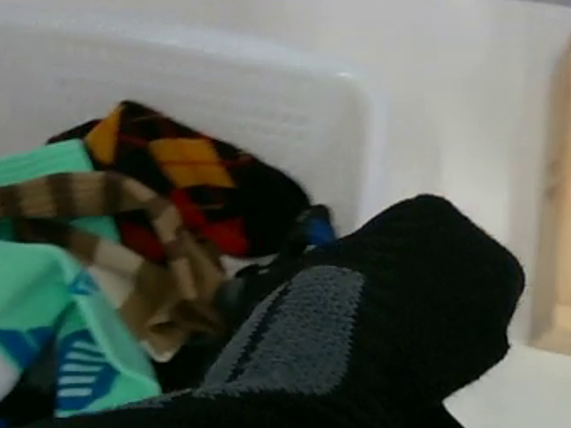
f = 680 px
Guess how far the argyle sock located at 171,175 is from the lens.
It's about 0.439 m away.

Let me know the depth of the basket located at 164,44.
Its depth is about 0.439 m.

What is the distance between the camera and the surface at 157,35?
It's about 0.439 m away.

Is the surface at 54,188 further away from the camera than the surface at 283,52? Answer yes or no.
no

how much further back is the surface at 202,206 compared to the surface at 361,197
The surface at 202,206 is farther by 0.061 m.

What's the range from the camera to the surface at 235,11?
Close to 0.577 m.

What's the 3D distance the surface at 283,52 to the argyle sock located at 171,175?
0.103 m or so.

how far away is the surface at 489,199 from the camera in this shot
Approximately 0.494 m.

